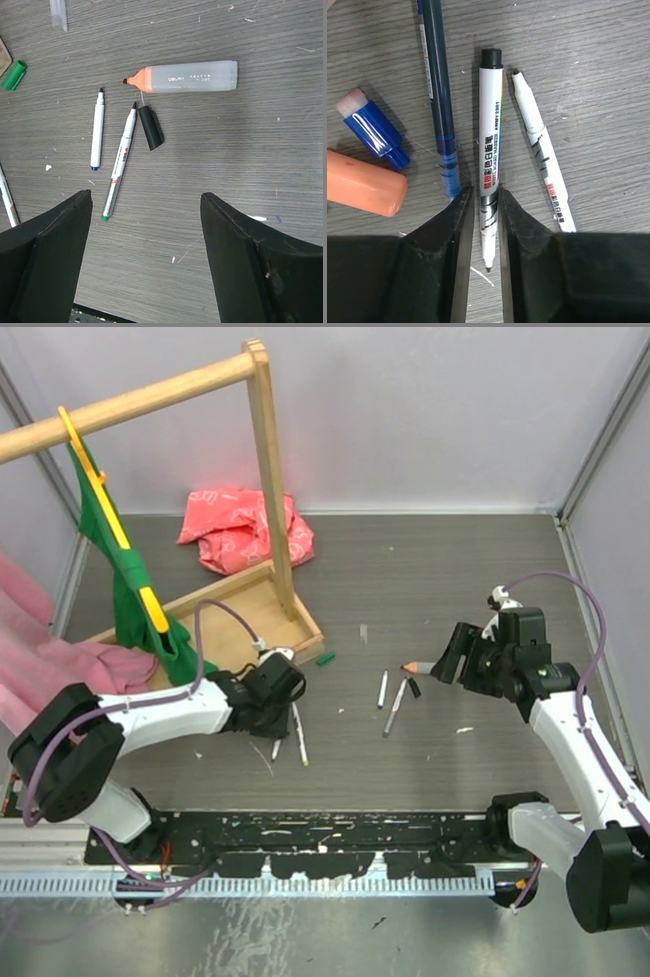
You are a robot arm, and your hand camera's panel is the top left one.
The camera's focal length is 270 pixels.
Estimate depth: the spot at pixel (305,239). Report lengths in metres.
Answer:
It's about 0.228 m away.
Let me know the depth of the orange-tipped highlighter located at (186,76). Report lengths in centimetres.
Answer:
About 22.3 cm.
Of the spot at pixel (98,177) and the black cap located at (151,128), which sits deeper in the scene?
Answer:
It's the spot at pixel (98,177).
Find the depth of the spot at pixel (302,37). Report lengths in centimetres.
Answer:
20.0 cm from the camera.
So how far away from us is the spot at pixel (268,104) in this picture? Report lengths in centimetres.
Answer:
I'd estimate 21.7 cm.
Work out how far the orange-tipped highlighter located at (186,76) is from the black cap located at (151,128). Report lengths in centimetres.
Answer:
About 5.7 cm apart.
